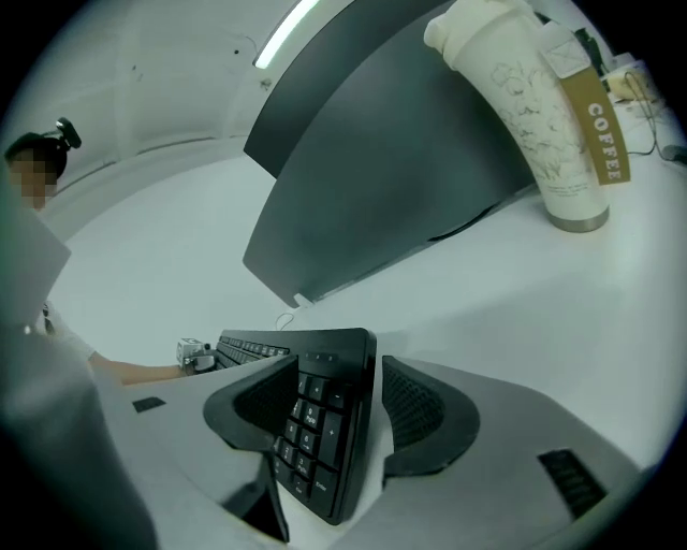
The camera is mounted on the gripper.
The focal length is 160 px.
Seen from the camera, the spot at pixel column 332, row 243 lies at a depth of 303 mm.
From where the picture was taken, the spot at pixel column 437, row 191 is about 185 mm away.
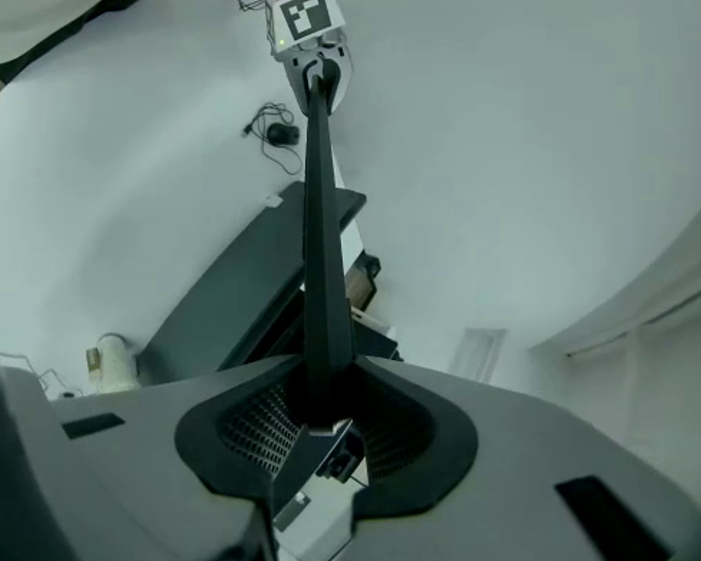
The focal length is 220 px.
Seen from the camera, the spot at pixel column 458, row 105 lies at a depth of 793 mm.
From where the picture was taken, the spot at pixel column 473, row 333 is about 2980 mm away.
